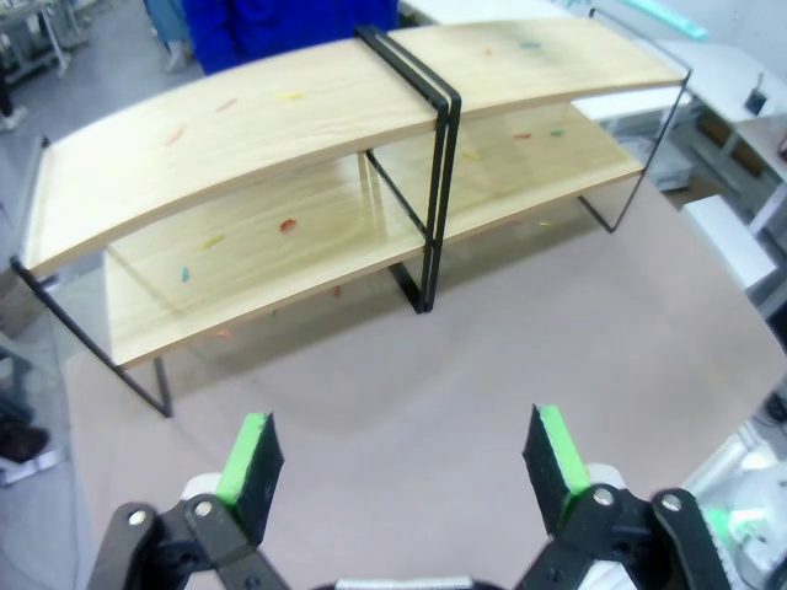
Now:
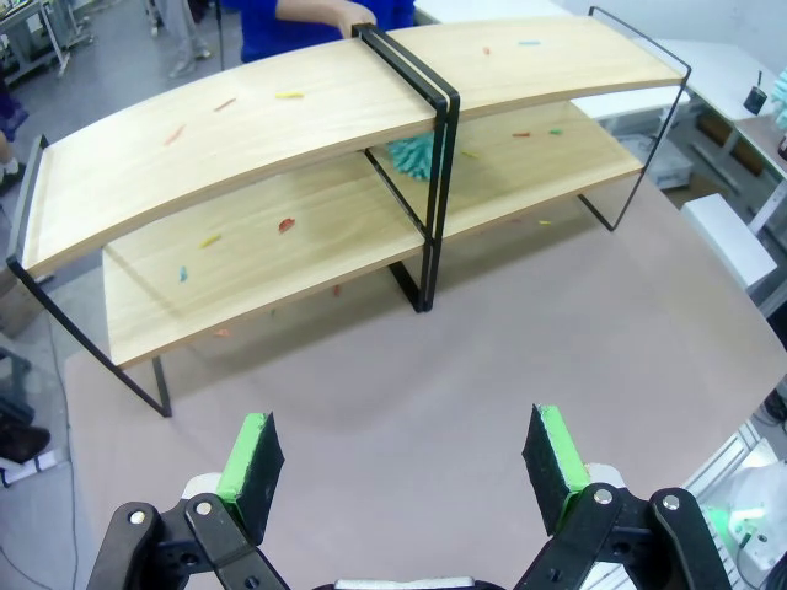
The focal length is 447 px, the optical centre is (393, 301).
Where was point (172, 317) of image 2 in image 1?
[174, 317]
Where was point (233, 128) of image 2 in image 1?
[235, 129]
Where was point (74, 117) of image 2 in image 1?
[75, 117]
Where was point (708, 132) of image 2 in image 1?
[709, 133]
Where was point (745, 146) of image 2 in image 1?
[745, 148]
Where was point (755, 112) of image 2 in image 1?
[755, 114]
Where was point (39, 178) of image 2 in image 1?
[41, 178]
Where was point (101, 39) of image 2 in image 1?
[102, 40]
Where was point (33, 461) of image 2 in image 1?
[33, 461]
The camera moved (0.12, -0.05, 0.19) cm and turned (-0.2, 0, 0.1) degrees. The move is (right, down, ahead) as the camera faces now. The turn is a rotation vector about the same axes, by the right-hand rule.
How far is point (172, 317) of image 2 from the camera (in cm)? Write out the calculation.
Match in image 1: (174, 317)
Lens distortion: too large to triangulate
Depth ≈ 47.4 cm
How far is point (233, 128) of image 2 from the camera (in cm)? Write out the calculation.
Match in image 1: (235, 129)
Lens distortion: too large to triangulate
Depth ≈ 37.3 cm
